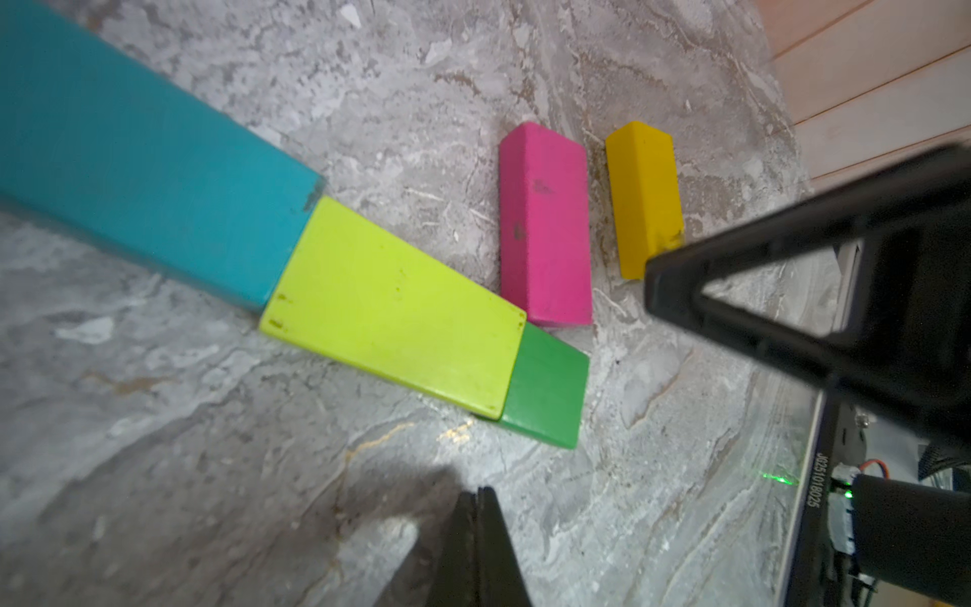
1. Can you estimate how long the yellow block @ <369, 304> is in cm?
about 5.8 centimetres
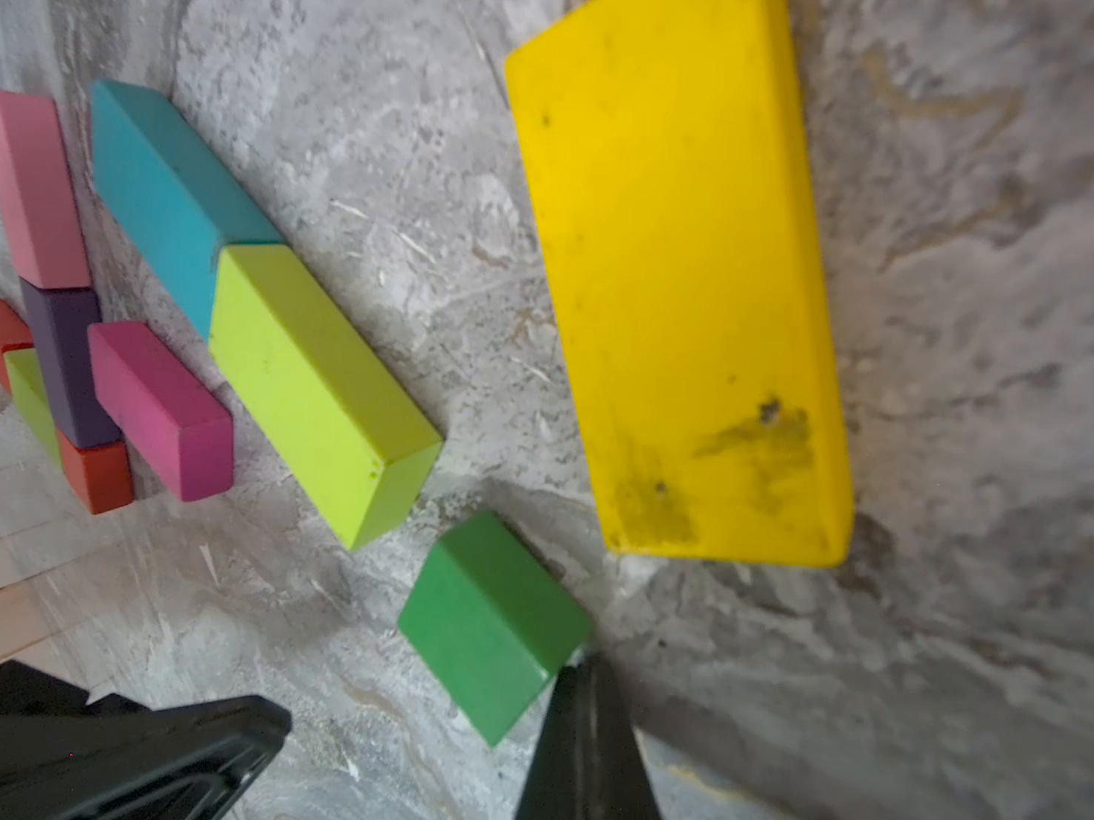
2. Can you estimate how long the pink brick @ <173, 420> is in cm?
about 6.7 centimetres
